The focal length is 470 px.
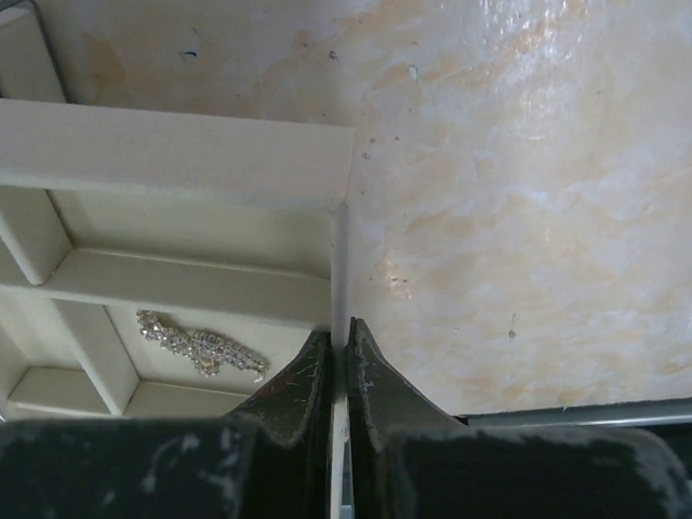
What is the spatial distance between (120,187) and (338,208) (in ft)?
0.142

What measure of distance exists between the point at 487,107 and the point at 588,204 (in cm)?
6.9

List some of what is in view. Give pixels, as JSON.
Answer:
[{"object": "metal rail", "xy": [589, 415]}]

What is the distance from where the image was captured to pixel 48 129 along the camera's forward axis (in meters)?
0.104

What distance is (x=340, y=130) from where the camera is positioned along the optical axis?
0.106m

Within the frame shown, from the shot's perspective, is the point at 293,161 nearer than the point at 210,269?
Yes

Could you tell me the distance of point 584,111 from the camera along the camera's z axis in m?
0.178

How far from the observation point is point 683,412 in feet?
0.998

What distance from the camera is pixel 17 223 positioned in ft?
0.401

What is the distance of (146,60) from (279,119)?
5.4cm

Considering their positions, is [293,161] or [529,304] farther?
[529,304]

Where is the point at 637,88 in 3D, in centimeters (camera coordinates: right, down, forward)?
(10.8, -6.4, 17.0)

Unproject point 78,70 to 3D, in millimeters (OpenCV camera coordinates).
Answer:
(-104, -74, 183)

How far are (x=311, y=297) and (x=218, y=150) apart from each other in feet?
0.164

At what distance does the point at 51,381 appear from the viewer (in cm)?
18.3

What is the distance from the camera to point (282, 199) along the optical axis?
0.091 metres

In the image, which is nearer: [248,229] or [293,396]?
[293,396]

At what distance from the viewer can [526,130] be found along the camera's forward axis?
185mm
